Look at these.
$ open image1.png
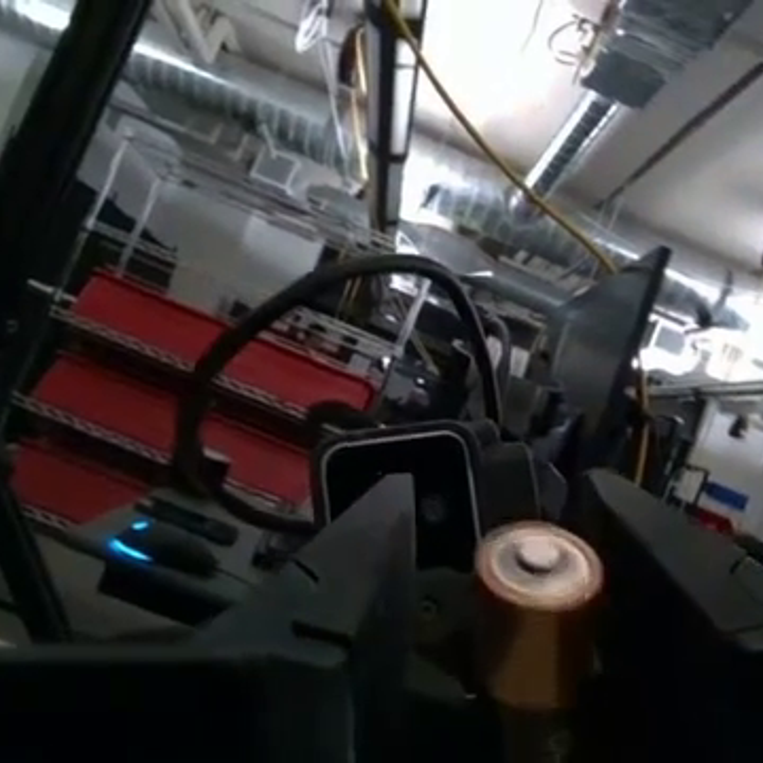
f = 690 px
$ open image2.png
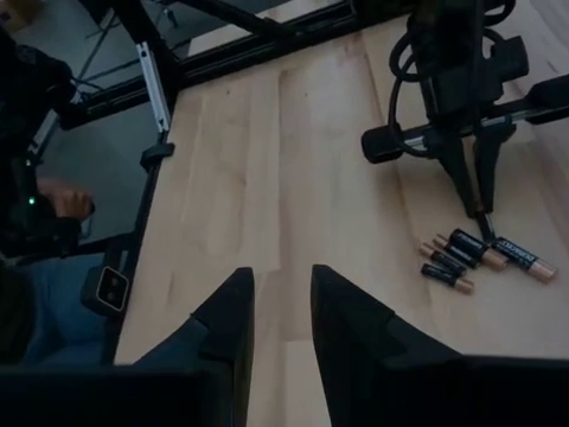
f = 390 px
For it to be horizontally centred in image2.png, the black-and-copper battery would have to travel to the left.
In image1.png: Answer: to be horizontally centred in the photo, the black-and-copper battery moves left.
